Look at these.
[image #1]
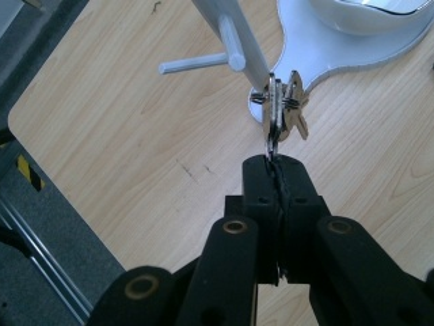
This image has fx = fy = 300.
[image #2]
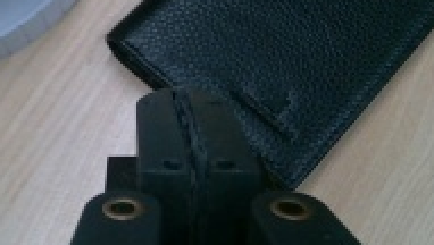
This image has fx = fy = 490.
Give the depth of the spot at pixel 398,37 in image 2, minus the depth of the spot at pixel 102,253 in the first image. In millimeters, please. -912
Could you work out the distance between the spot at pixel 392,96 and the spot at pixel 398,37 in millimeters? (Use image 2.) 24
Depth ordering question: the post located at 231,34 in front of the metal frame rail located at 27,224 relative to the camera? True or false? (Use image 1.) true
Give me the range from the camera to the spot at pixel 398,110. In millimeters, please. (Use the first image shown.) 287
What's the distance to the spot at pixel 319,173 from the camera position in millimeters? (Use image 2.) 200
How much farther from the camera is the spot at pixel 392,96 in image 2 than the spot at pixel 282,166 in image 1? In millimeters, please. 111
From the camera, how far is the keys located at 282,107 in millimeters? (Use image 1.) 115
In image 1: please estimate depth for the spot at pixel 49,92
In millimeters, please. 443
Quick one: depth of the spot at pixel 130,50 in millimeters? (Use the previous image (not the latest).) 402
